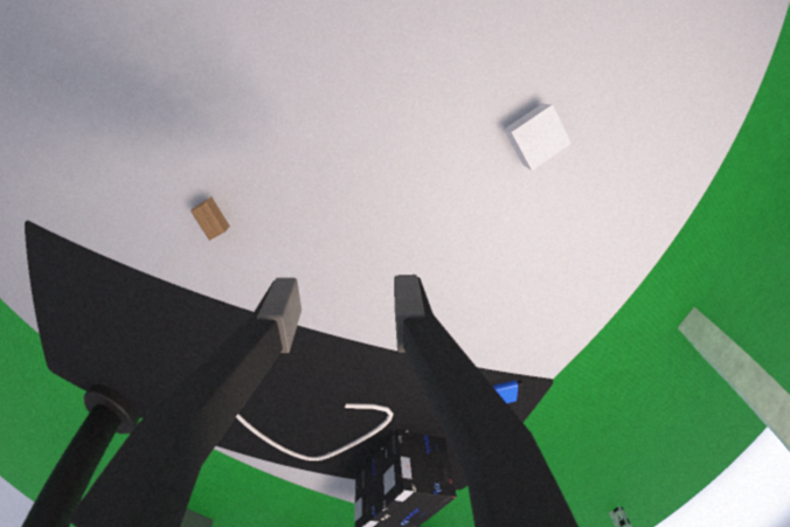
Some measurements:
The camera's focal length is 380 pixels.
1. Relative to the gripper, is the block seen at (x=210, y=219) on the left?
Yes.
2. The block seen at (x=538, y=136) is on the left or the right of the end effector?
Right.
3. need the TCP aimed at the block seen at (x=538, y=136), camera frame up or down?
Up.
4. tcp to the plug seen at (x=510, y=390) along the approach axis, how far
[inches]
Approximately 6.9 inches.
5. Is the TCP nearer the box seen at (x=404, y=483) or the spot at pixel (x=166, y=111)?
The spot at pixel (x=166, y=111).
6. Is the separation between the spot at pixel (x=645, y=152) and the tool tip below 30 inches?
Yes.
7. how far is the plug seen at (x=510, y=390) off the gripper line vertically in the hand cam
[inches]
Down: 9.8 inches.
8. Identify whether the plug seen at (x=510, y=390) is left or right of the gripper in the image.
Right.
